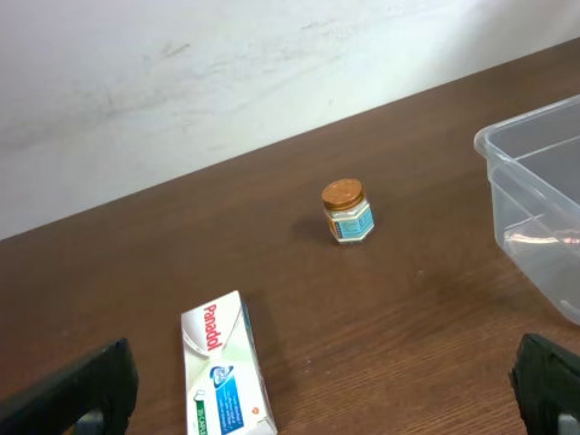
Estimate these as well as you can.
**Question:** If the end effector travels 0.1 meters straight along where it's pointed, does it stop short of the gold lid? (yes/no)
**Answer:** Yes.

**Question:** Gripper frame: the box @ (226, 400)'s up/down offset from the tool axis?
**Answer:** 0.140 meters down.

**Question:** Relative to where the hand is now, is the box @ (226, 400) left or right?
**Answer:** Left.

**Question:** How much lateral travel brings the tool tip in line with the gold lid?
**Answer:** 0.013 meters right.

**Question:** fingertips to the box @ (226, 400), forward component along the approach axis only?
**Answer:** About 0.100 meters.

